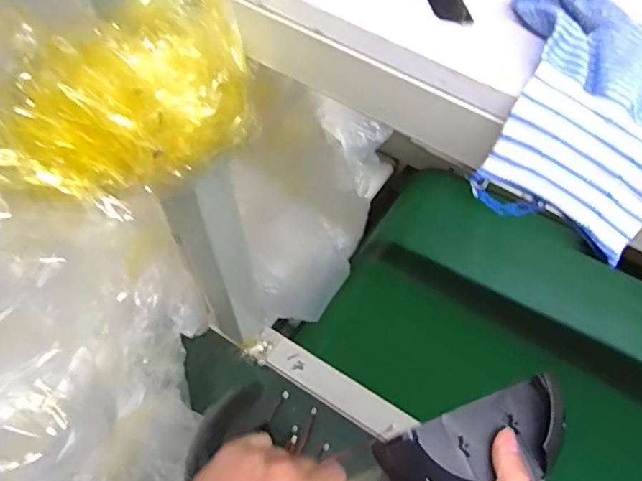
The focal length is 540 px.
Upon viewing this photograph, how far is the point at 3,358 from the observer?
0.554 m

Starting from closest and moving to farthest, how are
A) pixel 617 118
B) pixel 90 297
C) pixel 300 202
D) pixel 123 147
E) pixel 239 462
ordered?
pixel 617 118 < pixel 123 147 < pixel 239 462 < pixel 90 297 < pixel 300 202

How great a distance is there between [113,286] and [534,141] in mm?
520

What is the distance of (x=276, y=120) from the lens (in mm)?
714

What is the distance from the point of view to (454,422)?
1.117ft

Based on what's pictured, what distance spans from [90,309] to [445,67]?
0.491 m

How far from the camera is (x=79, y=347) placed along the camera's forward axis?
0.590 meters

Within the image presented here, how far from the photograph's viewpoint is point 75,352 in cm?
58.8

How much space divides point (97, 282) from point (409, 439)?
422 mm

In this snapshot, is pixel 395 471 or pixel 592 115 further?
pixel 395 471

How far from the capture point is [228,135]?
30.7 centimetres

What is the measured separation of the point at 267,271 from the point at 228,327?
96mm

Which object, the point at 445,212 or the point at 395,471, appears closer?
the point at 395,471

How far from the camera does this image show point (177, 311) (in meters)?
0.649

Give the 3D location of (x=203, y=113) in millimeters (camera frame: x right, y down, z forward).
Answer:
(-57, -63, 272)

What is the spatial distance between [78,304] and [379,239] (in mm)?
455

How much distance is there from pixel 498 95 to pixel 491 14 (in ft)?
0.202

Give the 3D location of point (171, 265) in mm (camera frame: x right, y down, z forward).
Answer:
(-170, 29, 638)

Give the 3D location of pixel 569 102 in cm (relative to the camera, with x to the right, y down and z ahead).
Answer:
(11.3, -6.3, 23.5)

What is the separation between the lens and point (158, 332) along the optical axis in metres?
0.658

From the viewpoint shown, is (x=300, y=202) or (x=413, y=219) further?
(x=413, y=219)

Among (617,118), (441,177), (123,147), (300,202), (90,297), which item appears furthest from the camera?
(441,177)

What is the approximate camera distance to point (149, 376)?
641 mm
